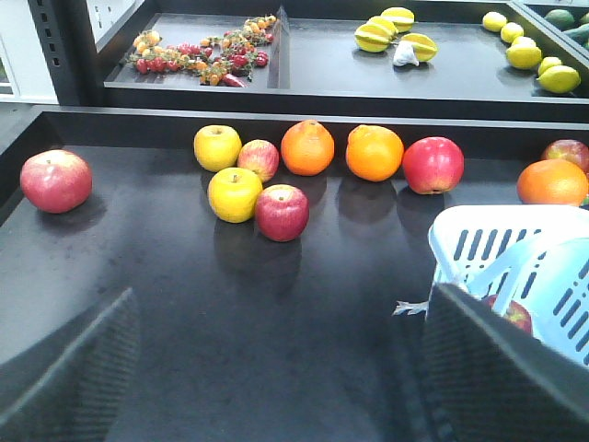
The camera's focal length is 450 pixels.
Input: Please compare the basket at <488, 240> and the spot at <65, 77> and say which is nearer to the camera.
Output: basket at <488, 240>
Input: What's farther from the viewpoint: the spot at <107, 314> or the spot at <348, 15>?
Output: spot at <348, 15>
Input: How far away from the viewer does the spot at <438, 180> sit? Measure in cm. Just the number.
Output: 69.7
